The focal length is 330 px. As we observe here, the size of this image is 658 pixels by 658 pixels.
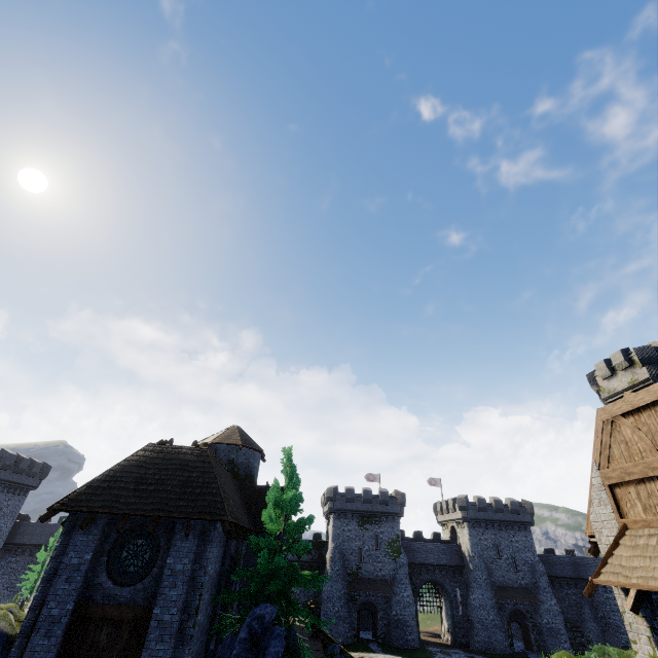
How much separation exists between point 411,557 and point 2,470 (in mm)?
54239

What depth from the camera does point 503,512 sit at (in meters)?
49.0

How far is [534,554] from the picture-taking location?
47.1 m

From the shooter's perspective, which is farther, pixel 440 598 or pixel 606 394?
pixel 440 598

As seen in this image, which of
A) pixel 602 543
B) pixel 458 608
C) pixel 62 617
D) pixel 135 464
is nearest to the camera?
pixel 602 543

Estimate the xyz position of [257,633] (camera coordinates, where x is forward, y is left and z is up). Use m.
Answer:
(12.35, 2.68, -11.44)

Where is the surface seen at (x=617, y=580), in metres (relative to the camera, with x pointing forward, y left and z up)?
(8.13, -7.13, -6.21)

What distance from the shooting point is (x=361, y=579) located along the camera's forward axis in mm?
43375

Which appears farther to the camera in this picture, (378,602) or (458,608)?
(458,608)

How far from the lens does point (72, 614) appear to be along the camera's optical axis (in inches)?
466

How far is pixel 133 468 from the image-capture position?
1524 centimetres

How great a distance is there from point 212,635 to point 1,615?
7.80 m

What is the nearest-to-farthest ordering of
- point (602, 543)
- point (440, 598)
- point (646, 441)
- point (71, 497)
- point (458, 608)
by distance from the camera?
point (646, 441), point (602, 543), point (71, 497), point (458, 608), point (440, 598)

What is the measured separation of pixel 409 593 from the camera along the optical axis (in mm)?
43000

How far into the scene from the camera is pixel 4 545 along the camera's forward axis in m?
44.0

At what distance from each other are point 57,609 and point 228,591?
6.21 metres

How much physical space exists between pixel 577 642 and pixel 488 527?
633 inches

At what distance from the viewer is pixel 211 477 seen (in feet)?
50.1

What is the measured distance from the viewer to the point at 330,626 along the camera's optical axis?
4000cm

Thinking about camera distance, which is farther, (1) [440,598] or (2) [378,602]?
(1) [440,598]

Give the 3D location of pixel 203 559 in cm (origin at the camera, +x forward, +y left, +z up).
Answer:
(1306, 500, -916)

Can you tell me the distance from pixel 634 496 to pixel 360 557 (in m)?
45.1

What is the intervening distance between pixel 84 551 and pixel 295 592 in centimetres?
4222
